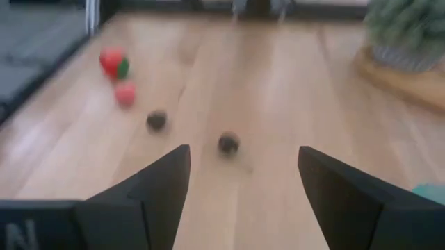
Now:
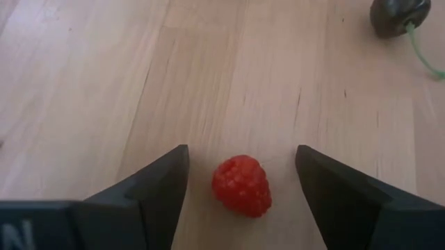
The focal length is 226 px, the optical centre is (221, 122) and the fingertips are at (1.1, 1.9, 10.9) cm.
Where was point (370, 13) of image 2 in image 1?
[218, 144]
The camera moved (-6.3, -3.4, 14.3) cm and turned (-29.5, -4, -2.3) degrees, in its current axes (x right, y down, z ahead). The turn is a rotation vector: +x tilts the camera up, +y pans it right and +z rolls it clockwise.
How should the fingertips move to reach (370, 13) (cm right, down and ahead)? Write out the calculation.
Match in image 1: (218, 144)
Lens distortion: small
With the camera's turn undone = (218, 144) rotated by (29.5, 4, 2.3) degrees = (236, 22)
Disparity in x = 236 − 370 = -134 px
Pixels from centre = 236 − 221 = 15 px
Depth = (focal length × move right − pixels from centre × move ahead) / disparity = (226 × (-6.3) − 15 × 14.3) / (-134) = (-1423.8 − 214.5) / (-134) = -1638.3 / (-134) = 12.2 cm
Right of the camera ≈ 8.2 cm
Down from the camera ≈ -6.0 cm
Offset = (right, down, depth) − fingertips = (8.2, -6.0, 12.2) − (1.1, 1.9, 10.9) = (7.1, -7.9, 1.3) cm
Would closing now pinch that exact spot? no
